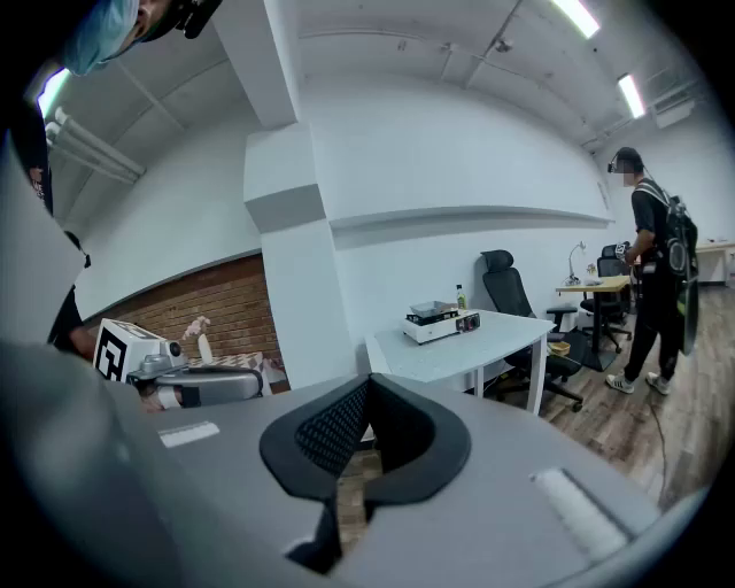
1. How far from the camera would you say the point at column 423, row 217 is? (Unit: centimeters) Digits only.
117.8
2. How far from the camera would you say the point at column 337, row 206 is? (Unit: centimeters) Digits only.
95.9
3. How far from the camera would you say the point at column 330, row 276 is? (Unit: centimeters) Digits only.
92.9
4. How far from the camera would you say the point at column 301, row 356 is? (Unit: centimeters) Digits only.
91.4
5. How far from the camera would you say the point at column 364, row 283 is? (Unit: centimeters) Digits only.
113.4
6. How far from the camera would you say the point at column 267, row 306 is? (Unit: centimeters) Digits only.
108.9
